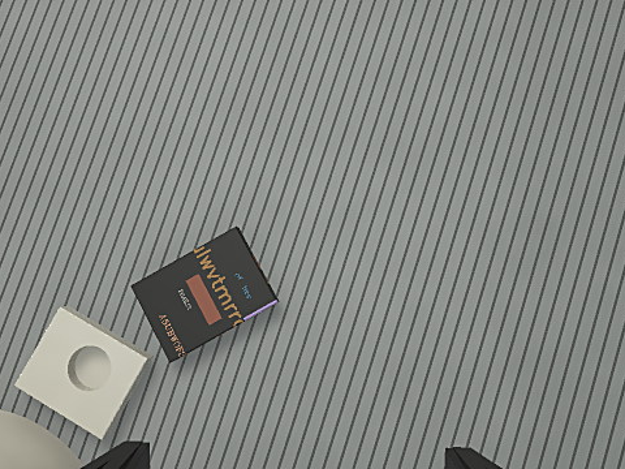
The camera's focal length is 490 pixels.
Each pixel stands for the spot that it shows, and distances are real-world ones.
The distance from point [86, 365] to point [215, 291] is 9.3 centimeters.
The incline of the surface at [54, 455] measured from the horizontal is 87°.
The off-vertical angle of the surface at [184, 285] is 90°.
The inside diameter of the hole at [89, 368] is 2.7 centimeters.
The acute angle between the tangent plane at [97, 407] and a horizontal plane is 0°.
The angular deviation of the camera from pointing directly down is 6°.
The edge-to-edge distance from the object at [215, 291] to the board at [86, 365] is 1.0 centimeters.
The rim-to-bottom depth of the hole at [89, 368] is 0.8 centimeters.
